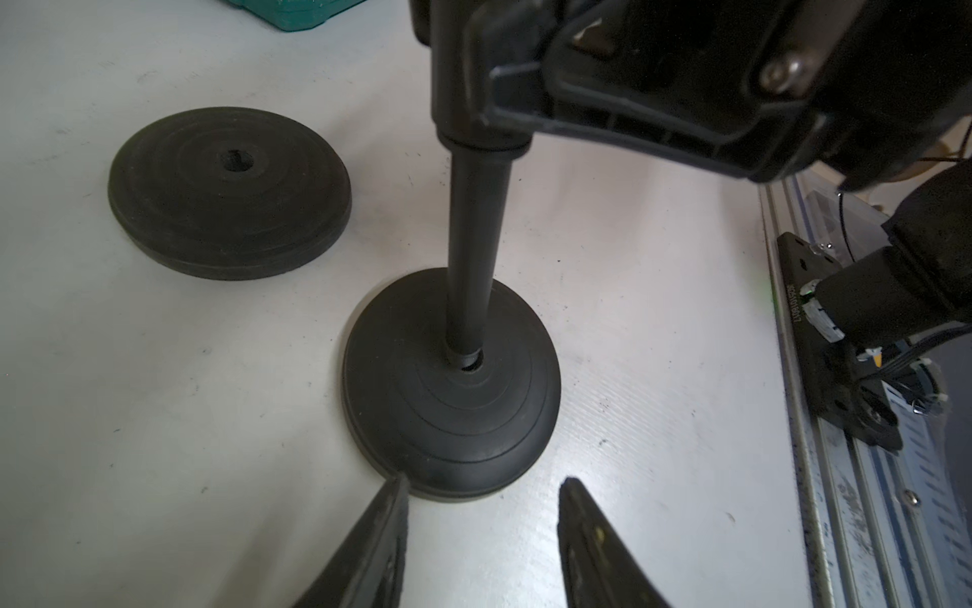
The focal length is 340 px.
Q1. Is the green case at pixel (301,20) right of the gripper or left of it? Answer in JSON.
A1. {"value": "left"}

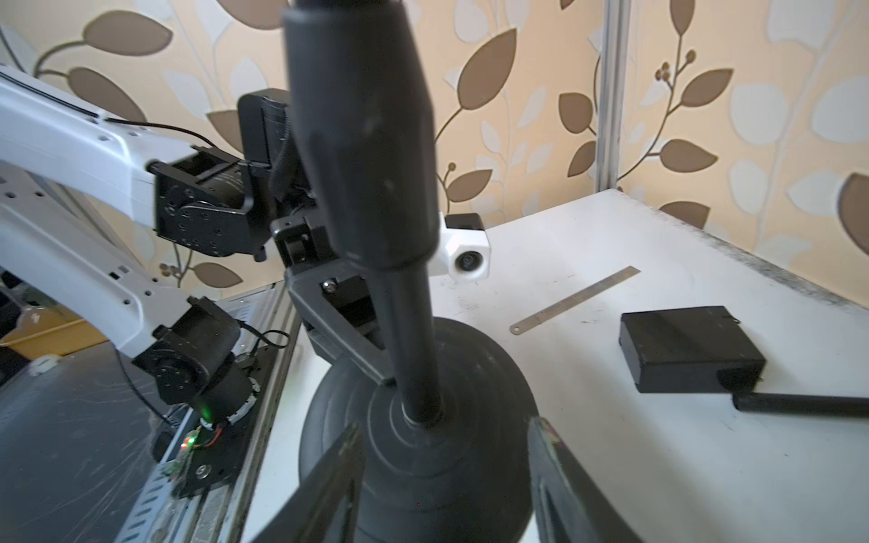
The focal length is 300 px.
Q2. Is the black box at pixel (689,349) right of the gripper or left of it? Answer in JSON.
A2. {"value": "right"}

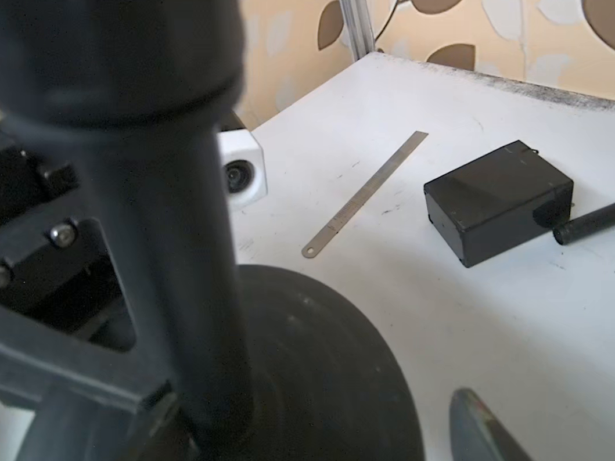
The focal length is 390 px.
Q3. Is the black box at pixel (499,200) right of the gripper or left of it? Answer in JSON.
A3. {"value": "right"}

